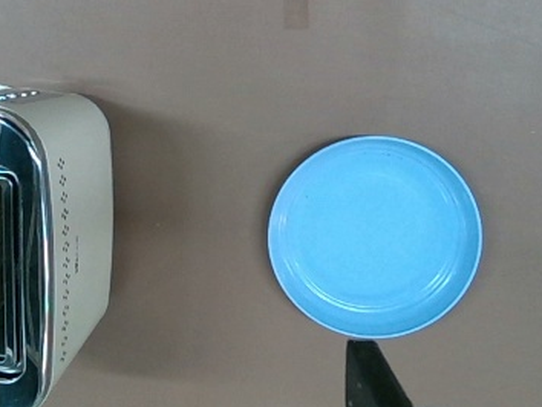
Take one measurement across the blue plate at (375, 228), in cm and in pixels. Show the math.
Actual span ≈ 19.9 cm
Edge pixels: (268, 237), (481, 237)
Span in pixels = 481 - 268 = 213 px
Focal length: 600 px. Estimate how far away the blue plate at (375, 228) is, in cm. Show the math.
Distance = focal length · actual span / span in pixels = 600 · 19.9 / 213 = 56.1 cm
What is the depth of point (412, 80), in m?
0.562
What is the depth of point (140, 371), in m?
0.633
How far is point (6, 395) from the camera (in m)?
0.450
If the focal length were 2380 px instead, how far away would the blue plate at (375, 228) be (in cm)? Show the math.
Distance = focal length · actual span / span in pixels = 2380 · 19.9 / 213 = 222.4 cm
